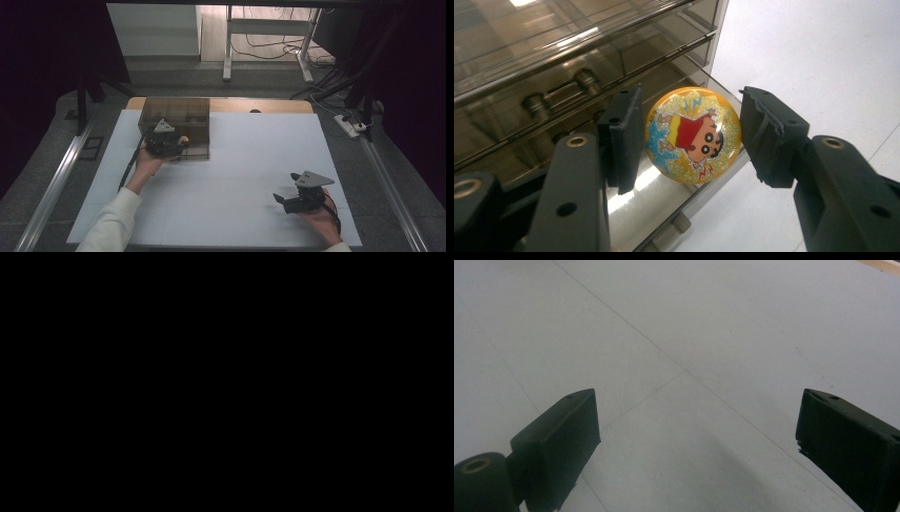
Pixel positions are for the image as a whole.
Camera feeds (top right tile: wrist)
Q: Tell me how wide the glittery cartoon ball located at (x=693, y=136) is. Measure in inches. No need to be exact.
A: I'd say 2 in.
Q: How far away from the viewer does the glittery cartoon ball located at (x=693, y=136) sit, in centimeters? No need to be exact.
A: Its depth is about 10 cm.
